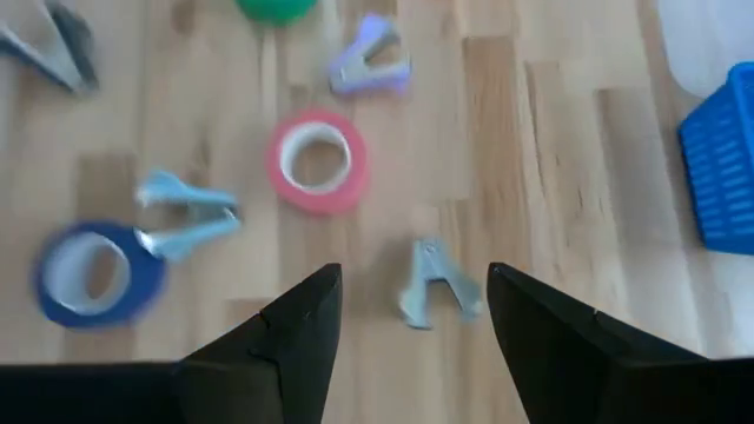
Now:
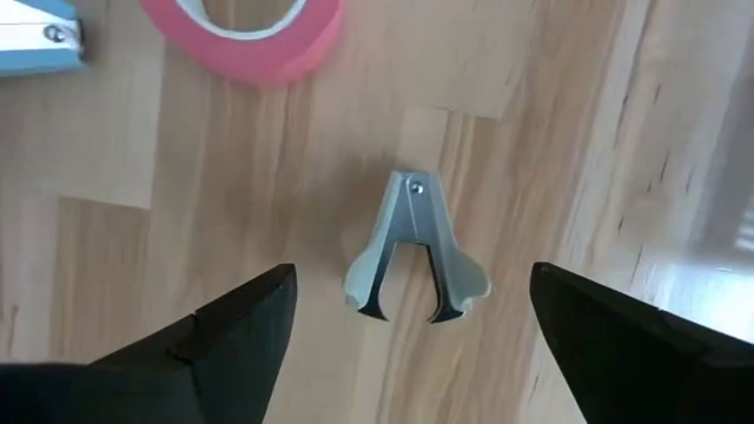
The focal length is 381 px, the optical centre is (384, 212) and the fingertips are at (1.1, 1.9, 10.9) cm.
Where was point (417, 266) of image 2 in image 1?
[446, 297]
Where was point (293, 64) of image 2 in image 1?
[349, 196]
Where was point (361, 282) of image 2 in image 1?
[411, 309]
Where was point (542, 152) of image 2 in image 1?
[501, 211]
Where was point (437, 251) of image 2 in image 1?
[452, 281]
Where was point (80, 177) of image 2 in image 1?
[236, 286]
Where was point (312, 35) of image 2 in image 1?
[357, 179]
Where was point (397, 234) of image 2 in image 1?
[425, 276]
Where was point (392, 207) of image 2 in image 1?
[419, 262]
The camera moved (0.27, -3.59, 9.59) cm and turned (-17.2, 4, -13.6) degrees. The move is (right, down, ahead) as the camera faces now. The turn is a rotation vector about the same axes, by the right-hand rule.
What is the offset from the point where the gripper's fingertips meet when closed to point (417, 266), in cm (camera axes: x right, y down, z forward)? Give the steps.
Same point in image 1: (446, 297)
Lens distortion: small
With the camera's turn undone = (446, 297) rotated by (17.2, -4, 13.6) degrees = (410, 191)
Shift in y = 191 - 266 = -75 px
Pixels from centre = 191 - 212 = -21 px
Depth = (focal length · move down - pixels from centre · move ahead) / shift = (381 · (-3.59) - (-21) · 9.59) / (-75) = (-1367.79 - (-201.39)) / (-75) = -1166.4 / (-75) = 15.6 cm
Right of the camera = (x - centre x) · depth / focal length = (417 - 384) · 15.6 / 381 = 1.4 cm
Down from the camera = (y - centre y) · depth / focal length = (266 - 212) · 15.6 / 381 = 2.2 cm
From the fingertips = (right, down, depth) - fingertips = (1.4, 2.2, 15.6) - (1.1, 1.9, 10.9) = (0.3, 0.3, 4.7) cm
Between the fingers? no
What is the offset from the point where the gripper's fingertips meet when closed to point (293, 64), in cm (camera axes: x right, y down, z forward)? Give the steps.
Same point in image 1: (349, 196)
Lens distortion: small
With the camera's turn undone = (349, 196) rotated by (17.2, -4, 13.6) degrees = (338, 65)
Shift in x = 338 - 293 = 45 px
Pixels from centre = 338 - 384 = -46 px
Depth = (focal length · move right - pixels from centre · move ahead) / shift = (381 · 0.27 - (-46) · 9.59) / 45 = (102.87 - (-441.14)) / 45 = 544.01 / 45 = 12.1 cm
Right of the camera = (x - centre x) · depth / focal length = (293 - 384) · 12.1 / 381 = -2.9 cm
Down from the camera = (y - centre y) · depth / focal length = (64 - 212) · 12.1 / 381 = -4.7 cm
From the fingertips = (right, down, depth) - fingertips = (-2.9, -4.7, 12.1) - (1.1, 1.9, 10.9) = (-4.0, -6.6, 1.2) cm
Between the fingers? no
